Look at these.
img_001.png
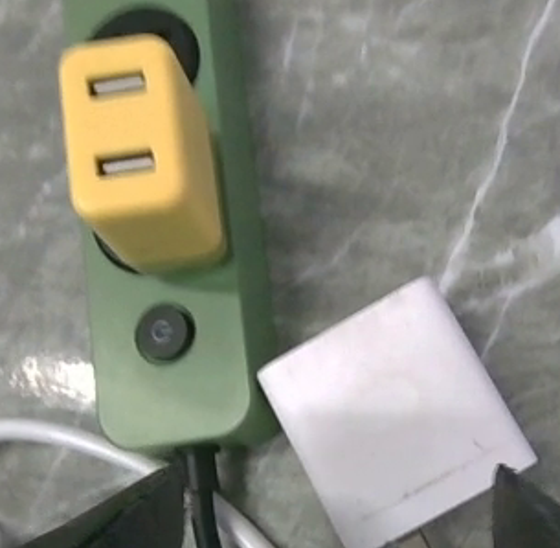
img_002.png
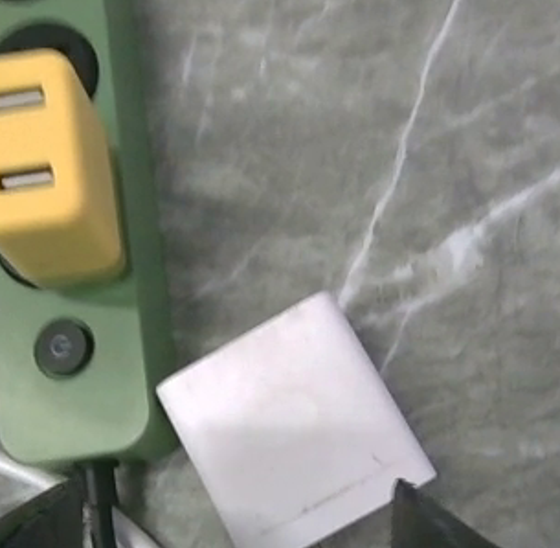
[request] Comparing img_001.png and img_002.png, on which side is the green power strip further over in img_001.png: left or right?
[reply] Right.
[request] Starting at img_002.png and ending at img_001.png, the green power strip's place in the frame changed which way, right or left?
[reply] Right.
